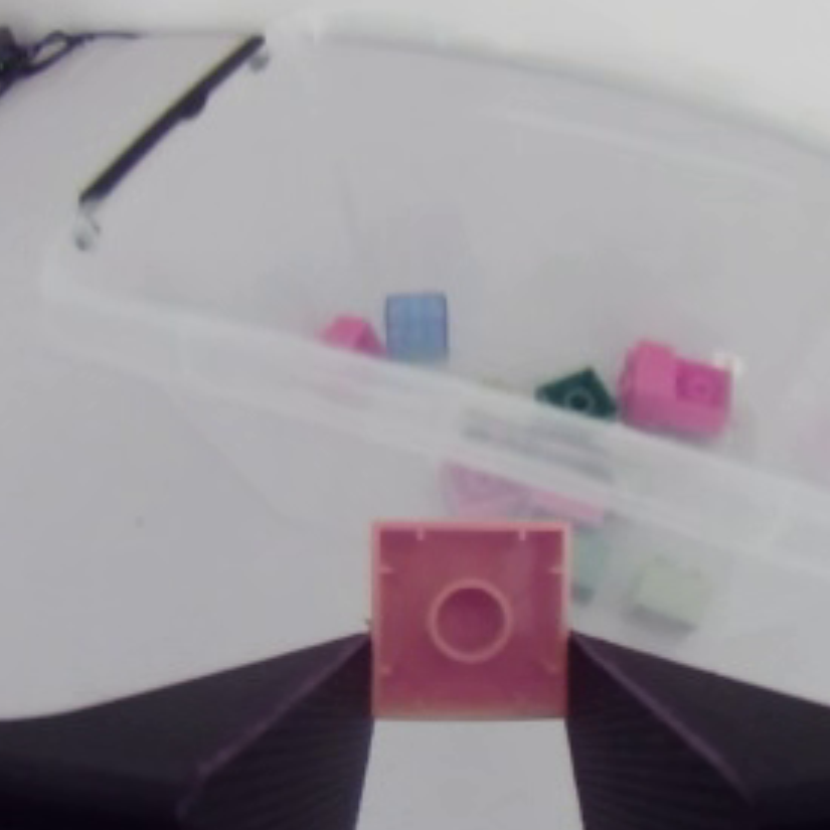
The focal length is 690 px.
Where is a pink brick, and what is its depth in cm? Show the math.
Pixel: (469, 577)
Edge pixels: (372, 620), (565, 620)
Apparent size = 565 - 372 = 193 px
Actual size ≈ 2.9 cm
Depth = focal length · actual size / apparent size = 690 · 2.9 / 193 = 10.4 cm
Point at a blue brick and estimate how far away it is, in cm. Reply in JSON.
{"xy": [418, 309], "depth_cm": 33.8}
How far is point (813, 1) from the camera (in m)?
0.377
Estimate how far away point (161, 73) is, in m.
0.544
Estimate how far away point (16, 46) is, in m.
0.591
